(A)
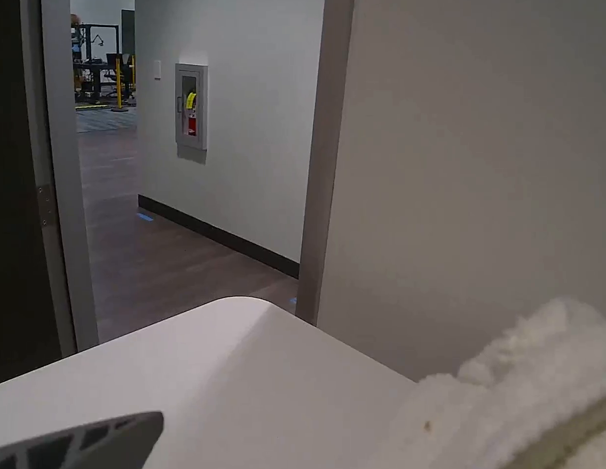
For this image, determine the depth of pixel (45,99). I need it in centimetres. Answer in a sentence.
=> In camera coordinates, pixel (45,99) has a depth of 113.9 centimeters.
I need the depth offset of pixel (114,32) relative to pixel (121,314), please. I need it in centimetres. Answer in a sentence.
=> Subtracting the depth of pixel (121,314) from that of pixel (114,32) gives 247.6 centimeters.
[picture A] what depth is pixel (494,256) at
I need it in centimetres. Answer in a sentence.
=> Pixel (494,256) appears at a camera distance of 44.4 centimeters.
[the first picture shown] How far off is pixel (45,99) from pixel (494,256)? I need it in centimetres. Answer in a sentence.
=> The distance separating pixel (494,256) and pixel (45,99) is roughly 112.4 centimeters.
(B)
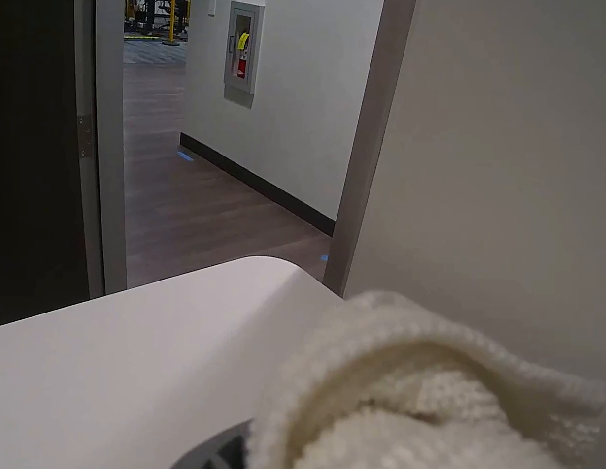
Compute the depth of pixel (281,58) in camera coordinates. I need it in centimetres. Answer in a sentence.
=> The distance from the camera to pixel (281,58) comes out to 287.0 centimeters.
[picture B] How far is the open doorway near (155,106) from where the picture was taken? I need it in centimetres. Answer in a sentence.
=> Looking through the camera, the open doorway near (155,106) is about 466.0 centimeters away.
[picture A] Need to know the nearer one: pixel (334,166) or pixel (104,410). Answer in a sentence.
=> Between pixel (104,410) and pixel (334,166), the nearer to the camera turns out to be pixel (104,410).
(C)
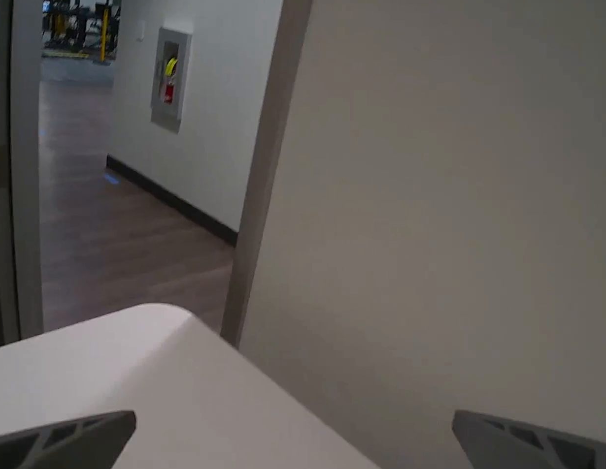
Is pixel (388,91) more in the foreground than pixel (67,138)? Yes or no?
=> Yes
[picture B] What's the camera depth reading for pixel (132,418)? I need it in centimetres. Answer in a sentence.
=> The estimated depth of pixel (132,418) from the camera is 30.9 centimeters.
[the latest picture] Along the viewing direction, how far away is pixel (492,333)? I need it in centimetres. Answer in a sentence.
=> The distance between the lens and pixel (492,333) is 40.0 centimeters.
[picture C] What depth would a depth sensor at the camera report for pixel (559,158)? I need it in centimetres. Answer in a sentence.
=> From the lens, pixel (559,158) is about 34.8 centimeters away.
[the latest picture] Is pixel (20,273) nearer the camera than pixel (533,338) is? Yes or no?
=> No
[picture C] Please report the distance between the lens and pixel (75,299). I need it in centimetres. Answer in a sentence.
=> The camera sees pixel (75,299) at a depth of 215.5 centimeters.
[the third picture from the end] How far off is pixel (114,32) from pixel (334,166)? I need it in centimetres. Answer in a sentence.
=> The Euclidean distance from pixel (334,166) to pixel (114,32) measures 511.8 centimeters.
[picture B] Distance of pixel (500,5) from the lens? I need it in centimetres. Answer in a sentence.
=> The estimated depth of pixel (500,5) from the camera is 40.1 centimeters.
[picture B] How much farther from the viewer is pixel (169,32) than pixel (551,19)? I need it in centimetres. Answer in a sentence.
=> The front-to-back separation from pixel (551,19) back to pixel (169,32) is 463.9 centimeters.
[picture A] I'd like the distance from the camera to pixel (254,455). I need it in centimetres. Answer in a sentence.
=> Pixel (254,455) is at a depth of 32.6 centimeters.
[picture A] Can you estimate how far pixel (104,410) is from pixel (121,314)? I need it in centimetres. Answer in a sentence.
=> A string stretched from pixel (121,314) to pixel (104,410) would measure 216.5 centimeters.
